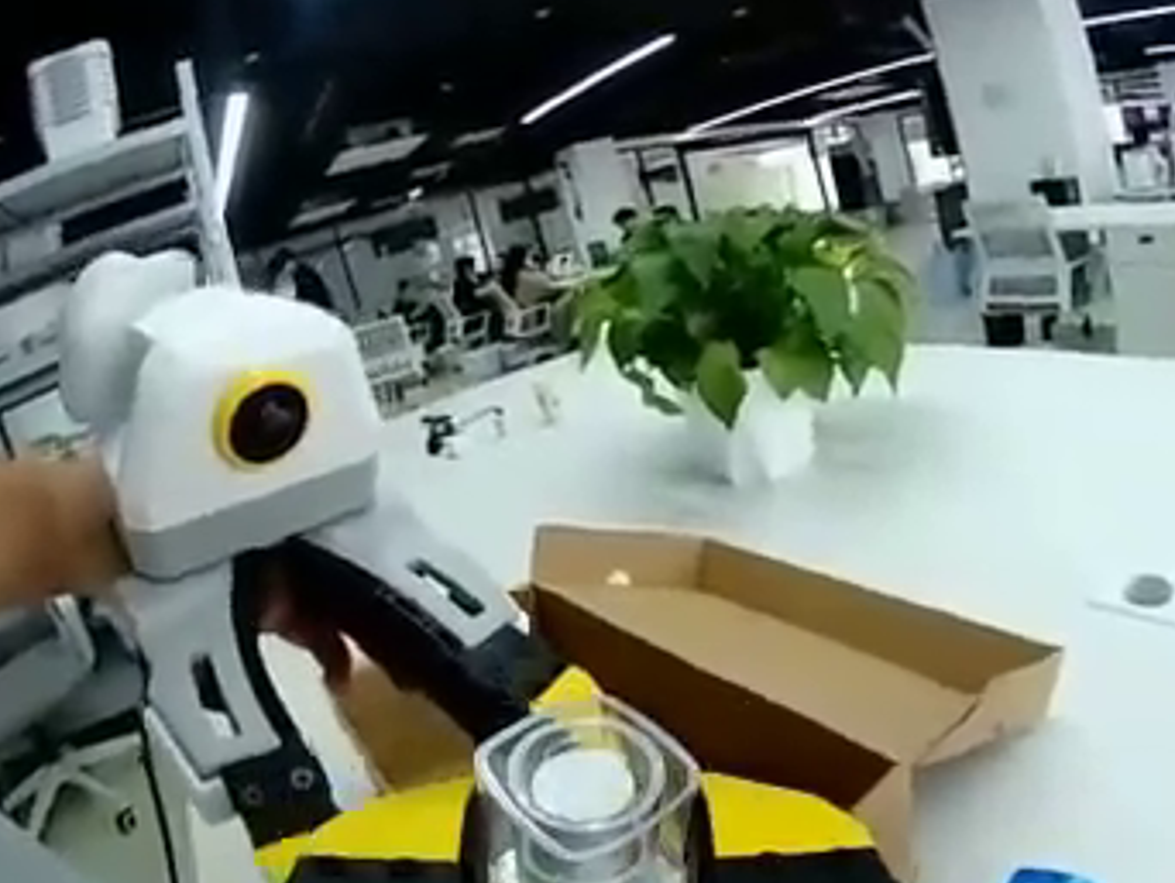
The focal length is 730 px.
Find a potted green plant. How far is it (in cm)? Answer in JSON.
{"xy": [733, 317], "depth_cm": 67.1}
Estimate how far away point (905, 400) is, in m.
0.894
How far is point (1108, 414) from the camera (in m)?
0.663
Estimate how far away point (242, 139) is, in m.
4.348
